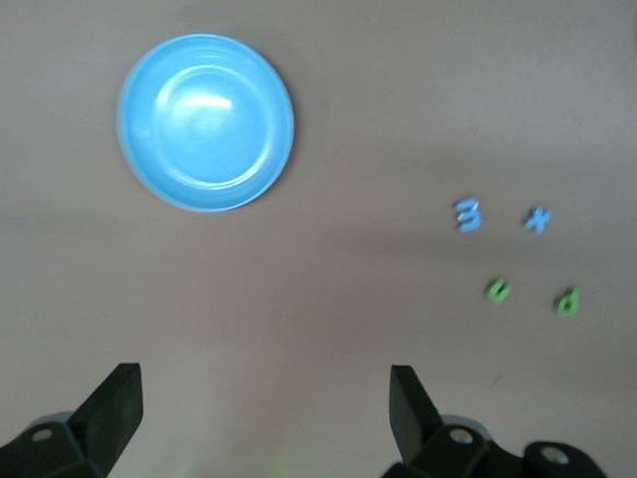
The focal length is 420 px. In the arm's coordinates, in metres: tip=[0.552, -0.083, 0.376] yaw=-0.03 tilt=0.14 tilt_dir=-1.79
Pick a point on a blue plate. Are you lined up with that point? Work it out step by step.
Blue plate: pixel (207, 112)
Going straight down, the gripper lands at: (291, 210)
Error right in the picture ≈ -0.097 m
Error up in the picture ≈ 0.120 m
Picture right, in the arm's axes = (cos(yaw), sin(yaw)) = (cos(-0.03), sin(-0.03)) = (1.000, -0.030)
Picture up, in the arm's axes = (-sin(yaw), cos(yaw)) = (0.030, 1.000)
Move = error right × picture right + error up × picture up = -0.097 × (1.000, -0.030) + 0.120 × (0.030, 1.000) = (-0.093, 0.123) m
Goal = tip + move = (0.552, -0.083) + (-0.093, 0.123) = (0.459, 0.040) m
Length of the move = √((-0.093)² + 0.123²) = 0.154 m
Lined up (within 0.02 m)? 0.154 ≥ 0.02, so no
